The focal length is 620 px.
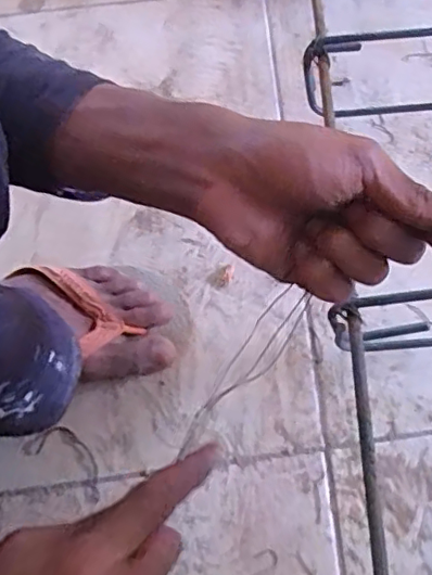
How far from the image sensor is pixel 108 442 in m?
0.492

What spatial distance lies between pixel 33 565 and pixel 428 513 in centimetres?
27.4

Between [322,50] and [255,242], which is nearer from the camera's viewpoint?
[255,242]

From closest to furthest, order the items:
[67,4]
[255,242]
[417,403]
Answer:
[255,242], [417,403], [67,4]

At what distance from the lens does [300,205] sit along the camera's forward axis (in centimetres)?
26.3

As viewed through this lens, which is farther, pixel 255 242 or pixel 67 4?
pixel 67 4

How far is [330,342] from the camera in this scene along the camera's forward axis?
49.2 cm

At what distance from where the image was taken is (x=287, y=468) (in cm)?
46.2

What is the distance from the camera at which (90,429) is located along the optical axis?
49.9 cm

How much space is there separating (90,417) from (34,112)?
26.8cm

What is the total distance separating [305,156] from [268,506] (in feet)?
0.961

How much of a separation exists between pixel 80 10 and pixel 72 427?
17.18 inches

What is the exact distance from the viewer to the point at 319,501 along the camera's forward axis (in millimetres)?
448

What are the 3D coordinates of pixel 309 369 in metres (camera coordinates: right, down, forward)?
(0.076, 0.063, 0.485)

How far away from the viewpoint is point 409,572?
0.417 metres

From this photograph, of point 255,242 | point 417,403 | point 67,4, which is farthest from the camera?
point 67,4

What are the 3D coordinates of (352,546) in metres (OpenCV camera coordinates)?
(0.097, 0.179, 0.434)

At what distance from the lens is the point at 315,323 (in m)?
0.501

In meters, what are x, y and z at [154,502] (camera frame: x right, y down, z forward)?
(-0.025, 0.095, 0.293)

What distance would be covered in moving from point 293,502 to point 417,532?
0.088m

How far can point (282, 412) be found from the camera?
0.478 meters

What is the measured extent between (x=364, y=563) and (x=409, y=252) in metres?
0.255
